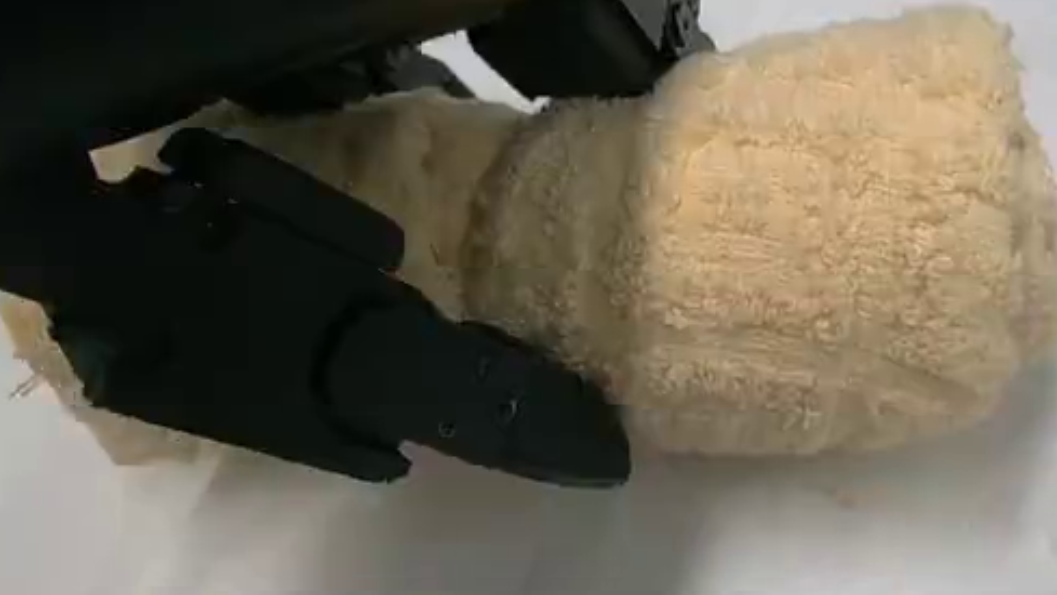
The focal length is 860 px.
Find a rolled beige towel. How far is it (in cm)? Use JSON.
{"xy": [820, 241], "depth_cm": 11.4}
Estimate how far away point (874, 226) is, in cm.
11.2
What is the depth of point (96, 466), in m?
0.19
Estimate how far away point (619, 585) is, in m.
0.14
